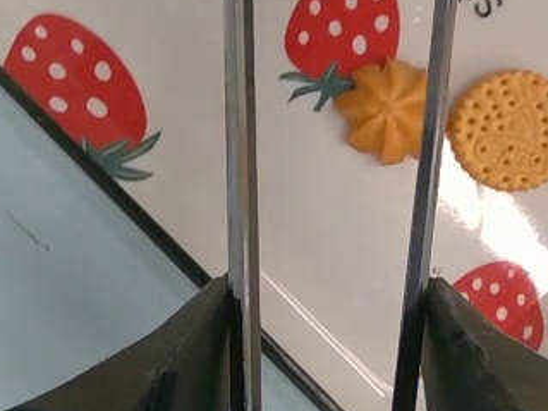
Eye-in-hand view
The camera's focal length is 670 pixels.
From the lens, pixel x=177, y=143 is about 287 mm away.
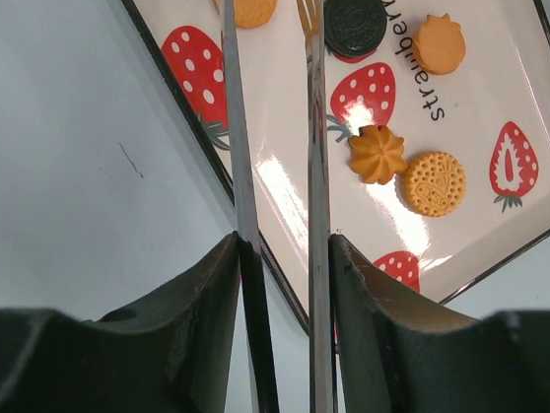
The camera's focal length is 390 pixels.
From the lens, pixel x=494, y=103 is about 286 mm away.
